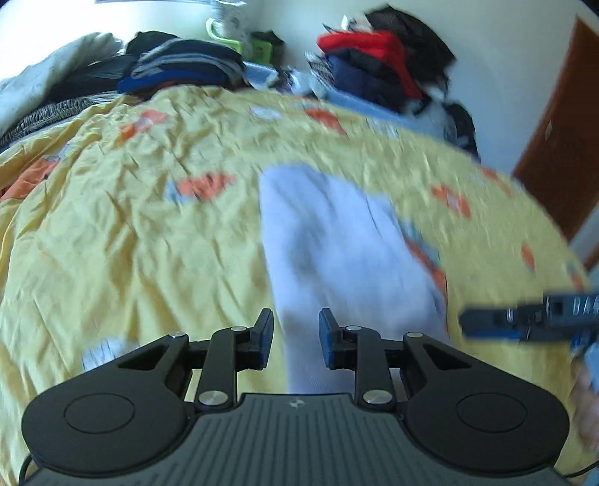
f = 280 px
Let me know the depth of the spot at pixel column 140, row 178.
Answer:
27.9 centimetres.
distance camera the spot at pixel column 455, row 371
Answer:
6.4 centimetres.
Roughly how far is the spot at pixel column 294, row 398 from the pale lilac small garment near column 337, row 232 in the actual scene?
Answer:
22.0 centimetres.
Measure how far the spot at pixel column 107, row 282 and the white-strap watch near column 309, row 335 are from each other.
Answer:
I can't answer that: there isn't a white-strap watch in the photo.
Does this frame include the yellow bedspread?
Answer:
Yes.
